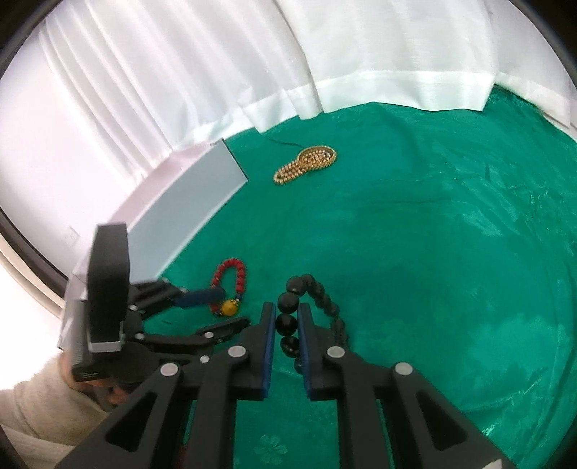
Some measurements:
Give the depth of point (135, 209) relative to the camera. Use millimetres. Roughly is fine.
500 millimeters.
Range to point (453, 175), in millimetres? Roughly is fine.
195 millimeters.
What distance is point (282, 252) from the camera at, in millimetres? Roughly is fine.
250 millimeters.
Based on this photo, what's the distance between point (453, 175) and point (135, 209), in millimetres? Roughly is fine.
667 millimeters.
What distance separates point (102, 311) from the camera, in millimetres? Roughly is fine.
94 millimeters.
